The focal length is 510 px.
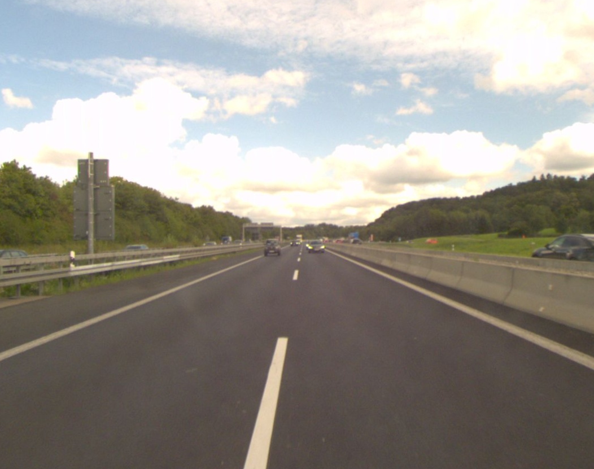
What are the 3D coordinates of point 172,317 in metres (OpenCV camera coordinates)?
(-2.73, 1.85, 11.44)

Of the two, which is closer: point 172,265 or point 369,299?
point 369,299

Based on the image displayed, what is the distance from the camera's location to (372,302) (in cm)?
1293

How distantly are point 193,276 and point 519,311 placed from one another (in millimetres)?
16904

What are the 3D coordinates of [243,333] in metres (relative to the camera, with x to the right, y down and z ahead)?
(-0.96, 1.78, 9.26)

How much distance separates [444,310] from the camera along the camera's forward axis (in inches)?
447

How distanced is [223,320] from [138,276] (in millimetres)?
14718

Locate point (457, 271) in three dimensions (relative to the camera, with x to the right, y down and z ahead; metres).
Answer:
(4.67, 1.08, 14.77)

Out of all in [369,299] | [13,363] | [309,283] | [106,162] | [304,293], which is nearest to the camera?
[13,363]

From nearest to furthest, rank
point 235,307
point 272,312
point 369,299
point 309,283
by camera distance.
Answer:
point 272,312, point 235,307, point 369,299, point 309,283

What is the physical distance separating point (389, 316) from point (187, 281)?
12200 mm

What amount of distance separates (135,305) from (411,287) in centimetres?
840

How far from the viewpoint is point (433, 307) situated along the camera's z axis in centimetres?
1167

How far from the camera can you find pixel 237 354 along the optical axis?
7.62 m

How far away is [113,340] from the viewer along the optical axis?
29.4 feet

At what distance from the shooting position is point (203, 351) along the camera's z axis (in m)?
7.88

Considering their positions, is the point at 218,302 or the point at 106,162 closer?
the point at 218,302

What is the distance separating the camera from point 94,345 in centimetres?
855

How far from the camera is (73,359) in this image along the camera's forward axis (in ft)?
24.7

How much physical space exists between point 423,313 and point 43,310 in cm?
941

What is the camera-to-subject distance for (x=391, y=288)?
16.2 metres

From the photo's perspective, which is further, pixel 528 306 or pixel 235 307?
pixel 235 307

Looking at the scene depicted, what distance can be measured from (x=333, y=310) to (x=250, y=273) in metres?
13.5
